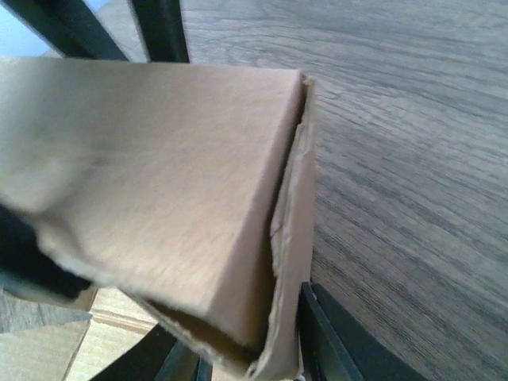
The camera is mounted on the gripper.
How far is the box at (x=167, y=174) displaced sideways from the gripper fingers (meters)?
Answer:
Left: 0.017 meters
